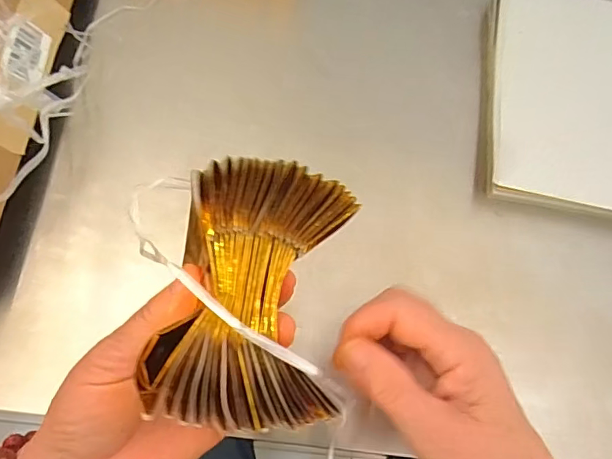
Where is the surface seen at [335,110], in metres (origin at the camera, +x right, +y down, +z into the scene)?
(0.024, -0.099, 0.403)

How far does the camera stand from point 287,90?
0.410 meters

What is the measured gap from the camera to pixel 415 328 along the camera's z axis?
23.9 centimetres

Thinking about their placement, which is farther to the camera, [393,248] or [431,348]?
[393,248]

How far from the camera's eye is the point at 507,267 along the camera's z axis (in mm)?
358

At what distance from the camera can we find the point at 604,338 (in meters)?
0.345

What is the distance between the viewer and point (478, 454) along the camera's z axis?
0.710ft

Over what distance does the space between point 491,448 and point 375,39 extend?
354mm

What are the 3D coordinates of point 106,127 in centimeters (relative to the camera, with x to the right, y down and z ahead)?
(-16.3, -8.3, 39.8)

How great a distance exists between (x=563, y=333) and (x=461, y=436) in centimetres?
17.3

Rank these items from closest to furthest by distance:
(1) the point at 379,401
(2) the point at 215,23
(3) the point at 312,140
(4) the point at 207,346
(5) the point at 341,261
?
(4) the point at 207,346 < (1) the point at 379,401 < (5) the point at 341,261 < (3) the point at 312,140 < (2) the point at 215,23

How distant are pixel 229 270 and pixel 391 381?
93mm

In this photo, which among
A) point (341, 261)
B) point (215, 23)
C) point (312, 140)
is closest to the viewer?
point (341, 261)

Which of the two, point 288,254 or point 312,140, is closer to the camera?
point 288,254

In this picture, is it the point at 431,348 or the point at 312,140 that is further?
the point at 312,140

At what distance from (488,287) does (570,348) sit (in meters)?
0.070

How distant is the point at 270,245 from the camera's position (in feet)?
0.701

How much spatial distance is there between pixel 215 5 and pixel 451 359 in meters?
0.381

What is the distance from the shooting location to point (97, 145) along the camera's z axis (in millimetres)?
394

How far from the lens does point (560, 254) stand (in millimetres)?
367

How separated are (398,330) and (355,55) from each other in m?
0.280

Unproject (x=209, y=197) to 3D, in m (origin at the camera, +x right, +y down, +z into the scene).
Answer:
(-0.039, -0.013, 0.197)

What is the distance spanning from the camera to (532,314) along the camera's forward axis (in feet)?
1.148
